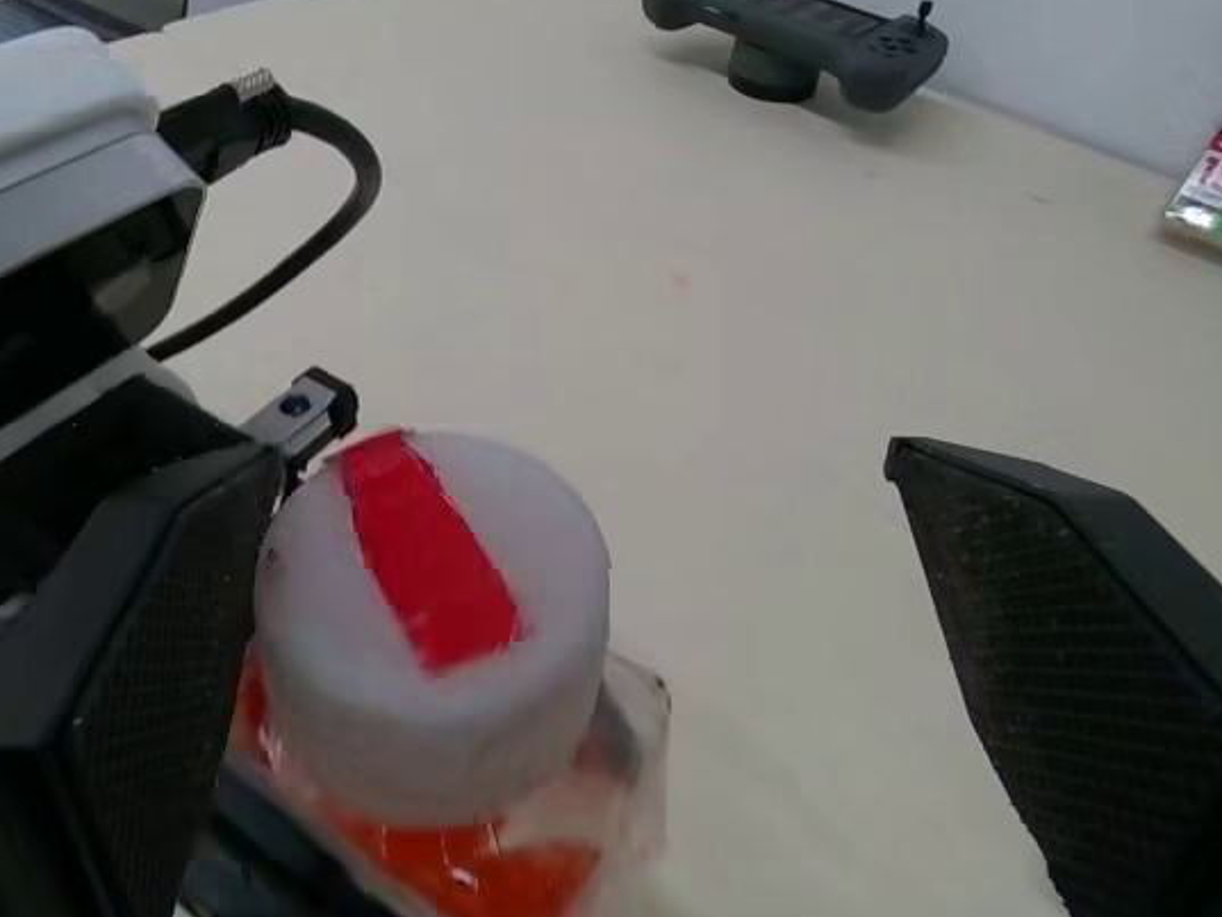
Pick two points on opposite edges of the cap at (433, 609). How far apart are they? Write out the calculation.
True span: about 4.6 cm
Edge pixels: (433, 433), (433, 822)
Span in the image = 822 - 433 = 389 px
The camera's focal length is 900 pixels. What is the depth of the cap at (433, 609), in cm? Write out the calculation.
Distance from the camera = focal length * true span / span in the image = 900 * 4.6 / 389 = 10.6 cm
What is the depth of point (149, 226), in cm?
11.4
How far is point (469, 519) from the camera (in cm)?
10.6
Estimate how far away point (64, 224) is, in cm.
10.2
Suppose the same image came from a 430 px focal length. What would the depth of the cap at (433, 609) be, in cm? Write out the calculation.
Distance from the camera = focal length * true span / span in the image = 430 * 4.6 / 389 = 5.1 cm
